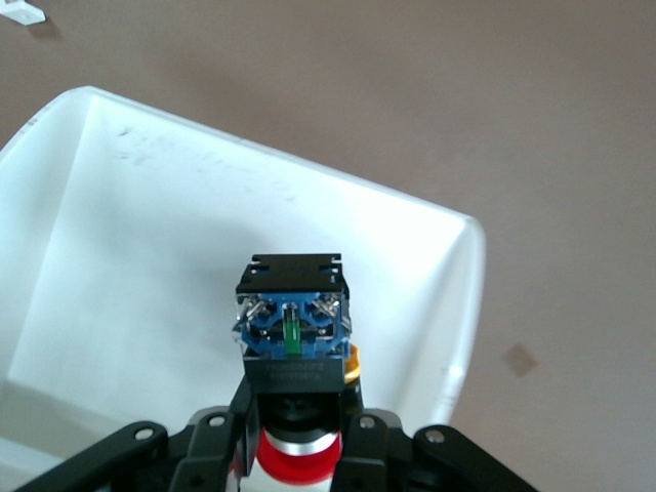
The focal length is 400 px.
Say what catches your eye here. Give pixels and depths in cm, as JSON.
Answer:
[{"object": "red button", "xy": [299, 464], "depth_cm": 14.2}]

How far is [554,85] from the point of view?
371 mm

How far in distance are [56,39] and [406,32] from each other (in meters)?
0.339

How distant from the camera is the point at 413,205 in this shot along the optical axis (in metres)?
0.256

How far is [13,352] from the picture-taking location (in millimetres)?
258

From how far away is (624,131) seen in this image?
37.2 centimetres

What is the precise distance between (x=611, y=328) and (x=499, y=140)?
21.6cm

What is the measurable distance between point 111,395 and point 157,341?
0.051 metres

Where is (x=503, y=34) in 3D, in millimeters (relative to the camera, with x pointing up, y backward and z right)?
(201, -370, 163)

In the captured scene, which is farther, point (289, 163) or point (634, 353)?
point (634, 353)

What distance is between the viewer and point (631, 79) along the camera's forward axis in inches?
14.49

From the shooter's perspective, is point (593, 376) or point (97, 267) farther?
point (593, 376)

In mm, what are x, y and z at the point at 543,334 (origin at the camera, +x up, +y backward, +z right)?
(-86, -391, 211)

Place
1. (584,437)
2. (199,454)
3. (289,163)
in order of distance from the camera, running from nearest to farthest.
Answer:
(199,454) < (289,163) < (584,437)

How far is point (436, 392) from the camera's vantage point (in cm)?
24.6

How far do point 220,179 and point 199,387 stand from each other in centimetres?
14.2

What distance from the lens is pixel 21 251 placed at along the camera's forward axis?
0.241 m

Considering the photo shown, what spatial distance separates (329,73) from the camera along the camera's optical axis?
14.87 inches
